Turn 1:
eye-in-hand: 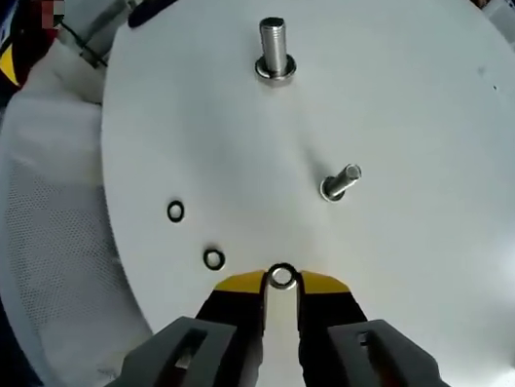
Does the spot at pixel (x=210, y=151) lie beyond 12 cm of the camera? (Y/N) Y
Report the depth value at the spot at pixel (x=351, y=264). 14.2 cm
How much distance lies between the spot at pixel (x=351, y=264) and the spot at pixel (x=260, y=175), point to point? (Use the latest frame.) 10.0 cm
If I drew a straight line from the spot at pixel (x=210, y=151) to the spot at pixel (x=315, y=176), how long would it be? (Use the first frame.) 9.0 cm
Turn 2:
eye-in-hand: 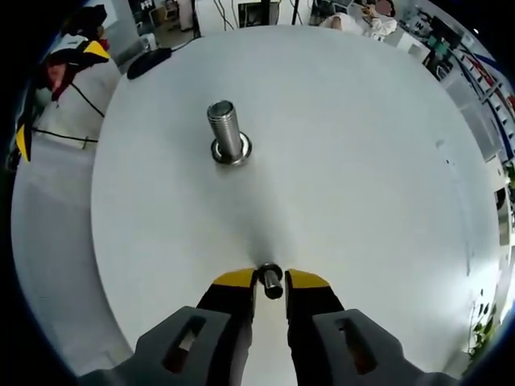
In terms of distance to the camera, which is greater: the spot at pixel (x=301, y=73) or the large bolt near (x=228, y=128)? the spot at pixel (x=301, y=73)
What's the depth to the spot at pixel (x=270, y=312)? 12.4 cm
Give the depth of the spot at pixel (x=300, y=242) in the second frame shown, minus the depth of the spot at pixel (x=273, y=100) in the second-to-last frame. -3.1 cm
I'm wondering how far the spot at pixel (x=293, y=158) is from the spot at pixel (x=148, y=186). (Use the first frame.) 13.6 cm
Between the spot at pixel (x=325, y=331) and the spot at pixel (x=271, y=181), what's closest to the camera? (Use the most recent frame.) the spot at pixel (x=325, y=331)
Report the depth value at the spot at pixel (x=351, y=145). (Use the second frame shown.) 16.7 cm
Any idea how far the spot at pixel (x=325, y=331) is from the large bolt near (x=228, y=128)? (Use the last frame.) 12.4 cm
